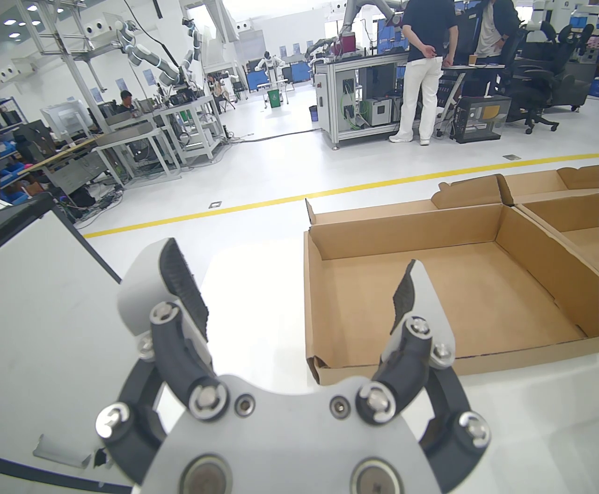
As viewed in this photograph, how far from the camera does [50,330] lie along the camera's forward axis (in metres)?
0.347

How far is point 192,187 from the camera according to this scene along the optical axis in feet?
9.153

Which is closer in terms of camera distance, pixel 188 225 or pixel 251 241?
pixel 251 241

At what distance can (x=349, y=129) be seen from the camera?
2.861m

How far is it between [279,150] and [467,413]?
3.456 m

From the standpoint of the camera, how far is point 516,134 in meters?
2.434

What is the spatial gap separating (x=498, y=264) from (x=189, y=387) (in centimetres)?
42.9

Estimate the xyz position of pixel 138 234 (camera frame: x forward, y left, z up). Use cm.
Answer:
(217.5, 152.3, 15.5)

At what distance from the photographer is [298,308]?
345 millimetres

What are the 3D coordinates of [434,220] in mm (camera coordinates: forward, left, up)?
(355, -230, 48)

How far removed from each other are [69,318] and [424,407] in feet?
1.871

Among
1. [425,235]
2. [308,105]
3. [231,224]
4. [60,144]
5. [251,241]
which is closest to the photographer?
[425,235]

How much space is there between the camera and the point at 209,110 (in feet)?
13.008

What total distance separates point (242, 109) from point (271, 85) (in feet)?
3.681

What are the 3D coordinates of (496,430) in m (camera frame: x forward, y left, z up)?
(0.186, -0.192, -0.169)

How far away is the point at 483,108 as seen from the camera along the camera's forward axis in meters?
2.294

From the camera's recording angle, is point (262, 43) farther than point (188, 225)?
Yes

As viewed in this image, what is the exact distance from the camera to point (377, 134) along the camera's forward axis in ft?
9.876

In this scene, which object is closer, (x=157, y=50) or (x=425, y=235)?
(x=425, y=235)

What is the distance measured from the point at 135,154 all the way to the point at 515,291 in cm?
467.3

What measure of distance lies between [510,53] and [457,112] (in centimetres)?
78.1

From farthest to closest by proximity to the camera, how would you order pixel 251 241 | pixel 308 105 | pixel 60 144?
pixel 308 105, pixel 60 144, pixel 251 241

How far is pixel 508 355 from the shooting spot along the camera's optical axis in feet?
0.657
